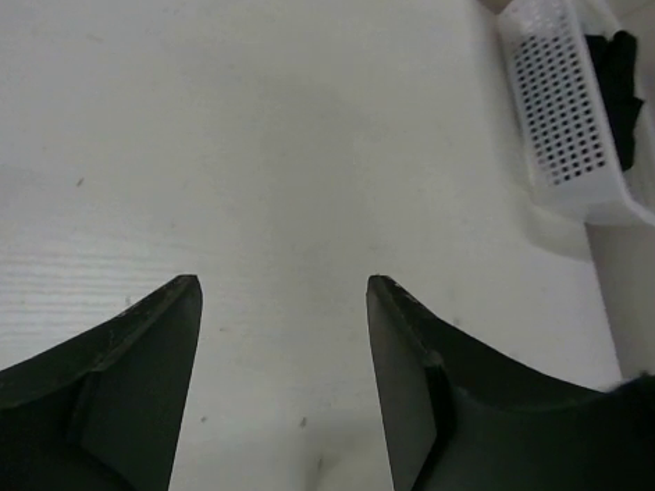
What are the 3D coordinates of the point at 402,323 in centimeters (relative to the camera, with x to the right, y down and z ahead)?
(1.4, 1.5, 10.5)

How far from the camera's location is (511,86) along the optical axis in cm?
71.0

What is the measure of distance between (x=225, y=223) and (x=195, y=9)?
14.7 centimetres

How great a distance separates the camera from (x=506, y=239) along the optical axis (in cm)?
59.1

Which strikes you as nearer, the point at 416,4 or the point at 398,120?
the point at 398,120

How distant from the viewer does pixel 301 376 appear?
33.8 centimetres

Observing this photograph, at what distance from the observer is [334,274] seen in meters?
0.382

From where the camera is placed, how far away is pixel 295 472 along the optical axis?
31.8cm

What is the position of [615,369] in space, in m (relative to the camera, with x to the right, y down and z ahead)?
(0.372, 0.160, 0.723)

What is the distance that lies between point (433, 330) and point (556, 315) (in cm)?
59.0

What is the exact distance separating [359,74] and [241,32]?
12.9 cm

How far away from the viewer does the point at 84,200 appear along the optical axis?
0.264 metres

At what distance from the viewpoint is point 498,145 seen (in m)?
0.638

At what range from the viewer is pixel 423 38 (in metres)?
0.571

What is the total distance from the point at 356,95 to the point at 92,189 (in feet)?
0.840

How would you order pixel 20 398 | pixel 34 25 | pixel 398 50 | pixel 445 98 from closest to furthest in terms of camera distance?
pixel 20 398
pixel 34 25
pixel 398 50
pixel 445 98

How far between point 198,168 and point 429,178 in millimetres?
253

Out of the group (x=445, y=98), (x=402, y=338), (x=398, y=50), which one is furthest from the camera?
(x=445, y=98)

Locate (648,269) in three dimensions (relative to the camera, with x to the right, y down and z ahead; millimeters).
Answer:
(445, 32, 772)

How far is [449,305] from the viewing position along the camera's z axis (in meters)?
0.479

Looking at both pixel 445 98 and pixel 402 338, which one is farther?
pixel 445 98

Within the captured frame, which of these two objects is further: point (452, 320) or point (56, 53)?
point (452, 320)

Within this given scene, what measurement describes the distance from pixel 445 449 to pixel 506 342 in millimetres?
491
